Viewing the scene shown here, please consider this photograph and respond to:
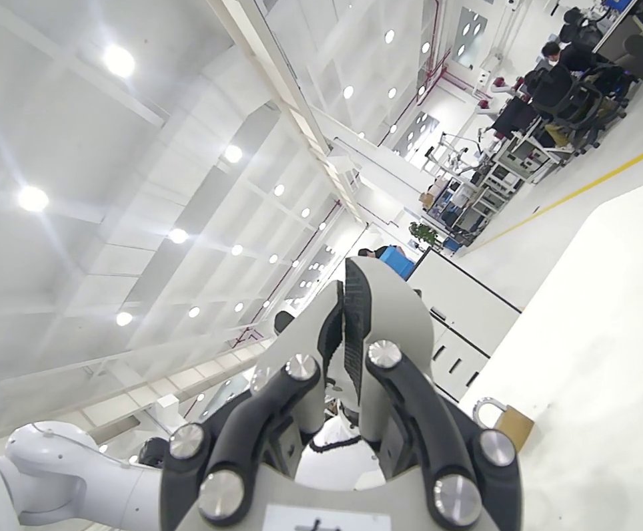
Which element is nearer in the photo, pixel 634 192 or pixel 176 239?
pixel 634 192

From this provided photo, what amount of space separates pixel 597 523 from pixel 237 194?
192.40 inches

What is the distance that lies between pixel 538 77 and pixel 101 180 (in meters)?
5.127

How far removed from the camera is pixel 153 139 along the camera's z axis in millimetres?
3361

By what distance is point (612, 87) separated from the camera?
11.560 ft

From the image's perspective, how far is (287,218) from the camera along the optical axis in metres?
6.042

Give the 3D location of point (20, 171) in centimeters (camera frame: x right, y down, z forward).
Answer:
(-253.5, -80.0, 260.2)

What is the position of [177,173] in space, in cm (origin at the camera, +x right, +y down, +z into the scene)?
(-162.8, -107.3, 370.4)

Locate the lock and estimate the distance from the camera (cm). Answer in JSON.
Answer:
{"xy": [506, 419], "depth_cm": 33.8}

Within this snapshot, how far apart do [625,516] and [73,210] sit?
4015 mm

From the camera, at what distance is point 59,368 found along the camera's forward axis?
12.366 ft

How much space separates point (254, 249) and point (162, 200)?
2249 mm

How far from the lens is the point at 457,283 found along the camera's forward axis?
1981mm

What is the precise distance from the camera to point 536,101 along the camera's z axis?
3.850 metres

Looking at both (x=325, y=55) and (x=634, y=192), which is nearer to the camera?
(x=634, y=192)

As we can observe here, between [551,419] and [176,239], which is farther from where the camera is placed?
[176,239]

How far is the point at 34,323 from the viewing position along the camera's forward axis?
3338mm

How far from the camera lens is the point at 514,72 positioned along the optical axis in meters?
5.196
